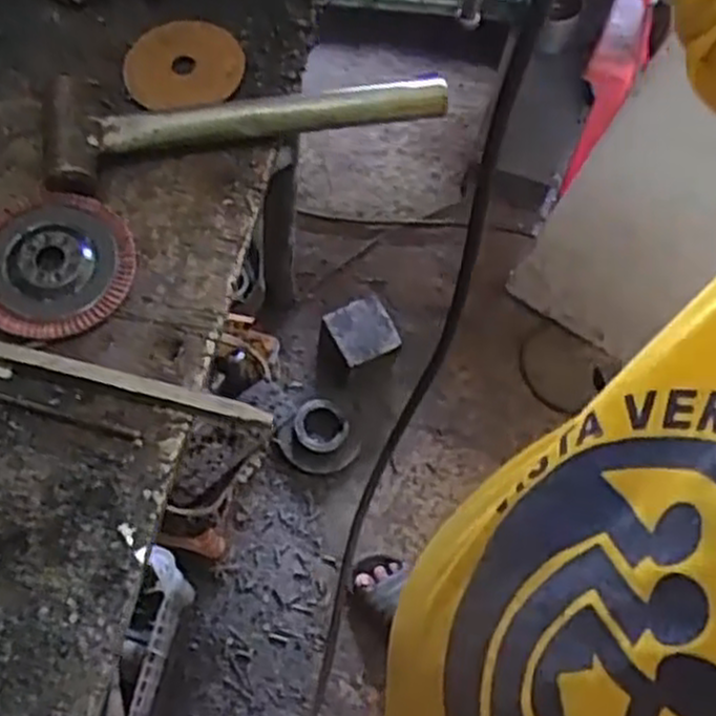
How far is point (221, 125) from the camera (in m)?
0.497
